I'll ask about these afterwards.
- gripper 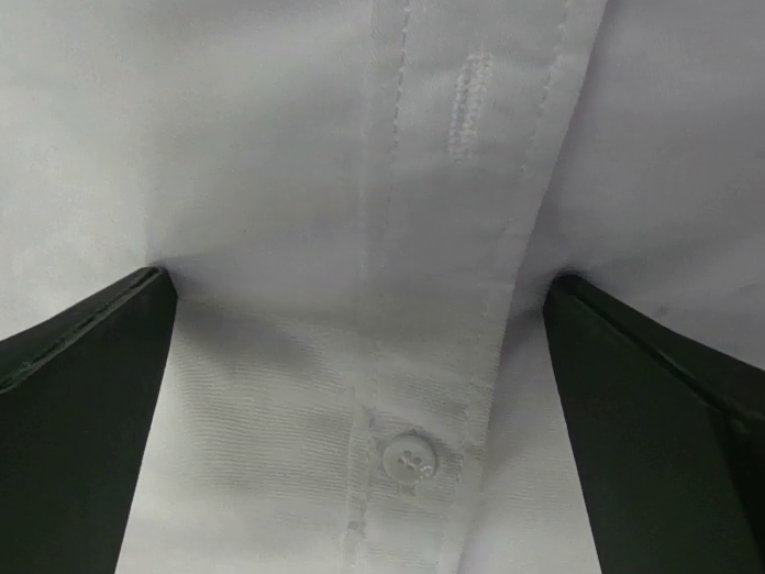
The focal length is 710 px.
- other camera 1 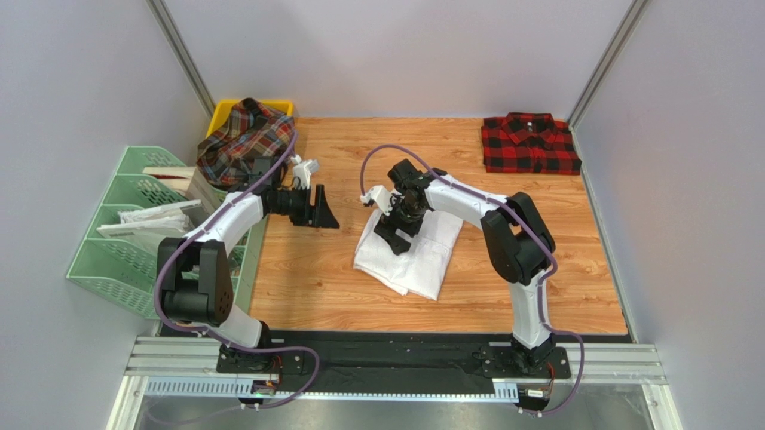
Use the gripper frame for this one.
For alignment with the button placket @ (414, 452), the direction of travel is right.
